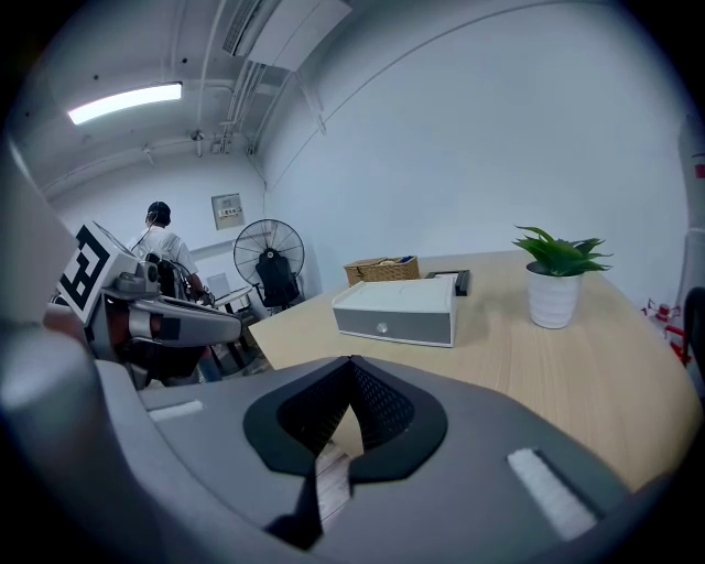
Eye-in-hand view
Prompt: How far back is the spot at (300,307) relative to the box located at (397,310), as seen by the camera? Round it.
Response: 1 foot

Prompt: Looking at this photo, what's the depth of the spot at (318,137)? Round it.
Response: 4 feet

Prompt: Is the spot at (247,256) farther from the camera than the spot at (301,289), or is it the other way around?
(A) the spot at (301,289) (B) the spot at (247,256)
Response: A

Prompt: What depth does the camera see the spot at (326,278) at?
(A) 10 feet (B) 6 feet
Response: B

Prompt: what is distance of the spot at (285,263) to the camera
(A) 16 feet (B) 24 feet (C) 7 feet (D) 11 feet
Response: C

